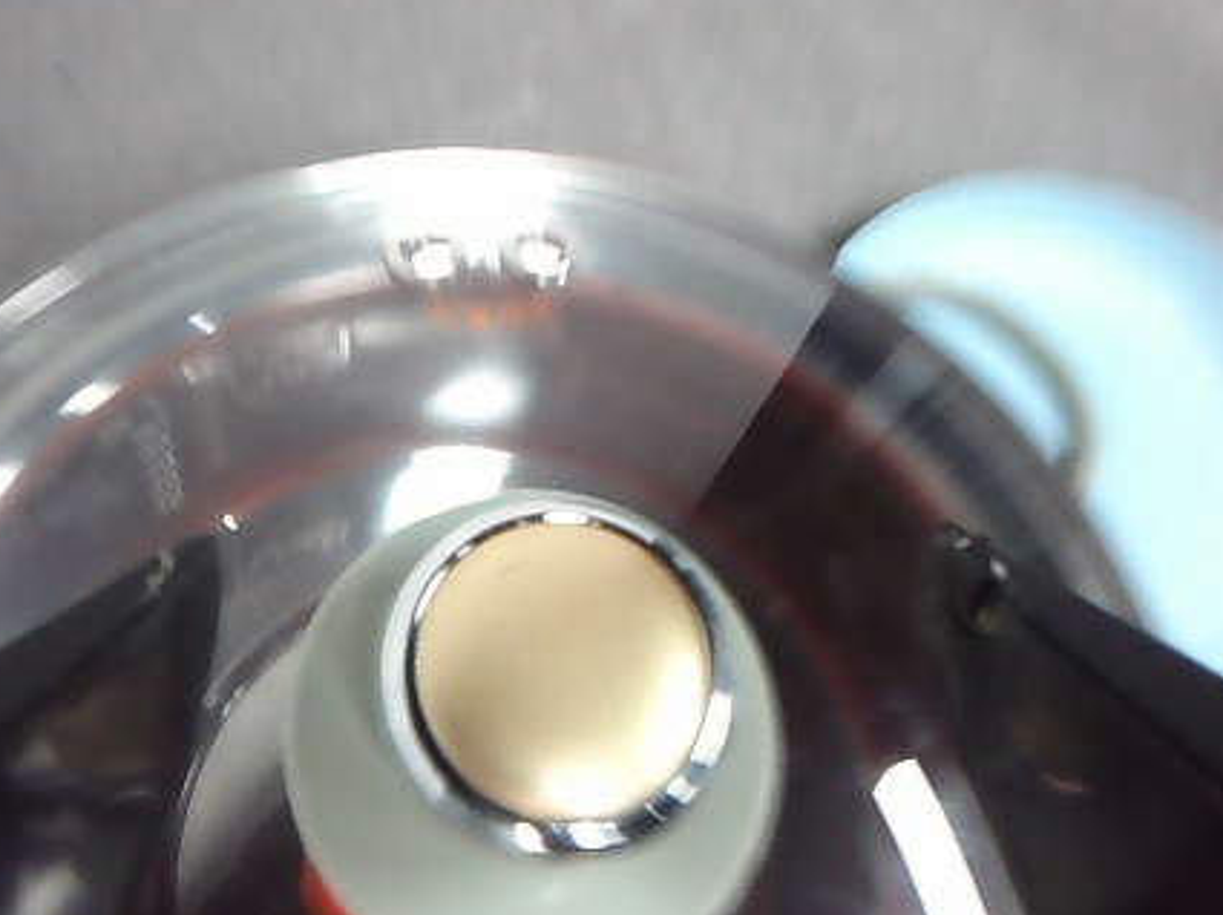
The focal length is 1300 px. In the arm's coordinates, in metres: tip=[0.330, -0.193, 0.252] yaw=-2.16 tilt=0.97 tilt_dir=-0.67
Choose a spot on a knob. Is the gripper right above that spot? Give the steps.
Knob: at (556, 668)
Where the gripper would land: (537, 768)
Error right in the image ~ 0.002 m
Error up in the image ~ 0.012 m
Image right, in the arm's axes = (cos(yaw), sin(yaw)) = (cos(-2.16), sin(-2.16)) = (-0.556, -0.831)
Image up, in the arm's axes = (-sin(yaw), cos(yaw)) = (0.831, -0.556)
Move = error right * image right + error up * image up = 0.002 * (-0.556, -0.831) + 0.012 * (0.831, -0.556) = (0.009, -0.008) m
New position = tip + move = (0.330, -0.193) + (0.009, -0.008) = (0.339, -0.201) m
Length of the move = sqrt(0.009**2 + (-0.008)**2) = 0.012 m
Lined up (within 0.02 m)? 0.012 < 0.02, so yes
